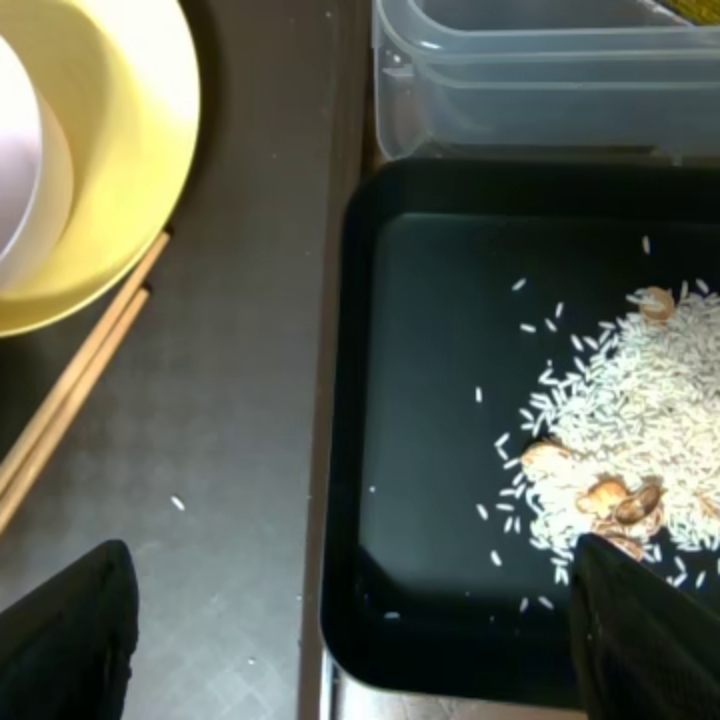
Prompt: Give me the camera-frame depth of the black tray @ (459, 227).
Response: 26.5 cm

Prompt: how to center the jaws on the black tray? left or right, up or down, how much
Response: Right: 4.7 cm, then up: 0.9 cm

